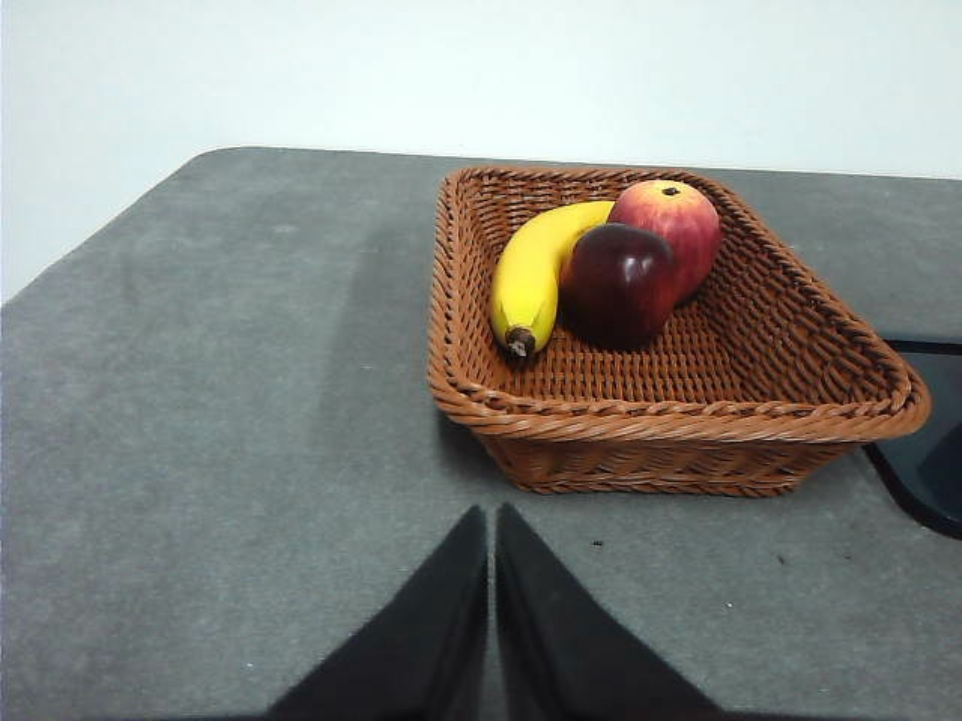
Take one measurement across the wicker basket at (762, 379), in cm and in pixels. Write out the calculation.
Physical size ≈ 19.4 cm
Edge pixels: (429, 327), (875, 334)
Apparent size = √((875 - 429)² + (334 - 327)²) = 446 px
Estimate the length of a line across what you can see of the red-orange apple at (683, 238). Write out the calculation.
Physical size ≈ 6.7 cm
Edge pixels: (637, 183), (708, 269)
Apparent size = √((708 - 637)² + (269 - 183)²) = 112 px
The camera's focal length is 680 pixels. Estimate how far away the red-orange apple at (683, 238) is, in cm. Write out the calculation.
Depth = focal length · physical size / apparent size = 680 · 6.7 / 112 = 40.7 cm
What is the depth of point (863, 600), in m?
0.260
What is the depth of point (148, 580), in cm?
25.3
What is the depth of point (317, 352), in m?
0.390
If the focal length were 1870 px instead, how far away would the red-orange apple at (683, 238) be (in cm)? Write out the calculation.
Depth = focal length · physical size / apparent size = 1870 · 6.7 / 112 = 111.9 cm
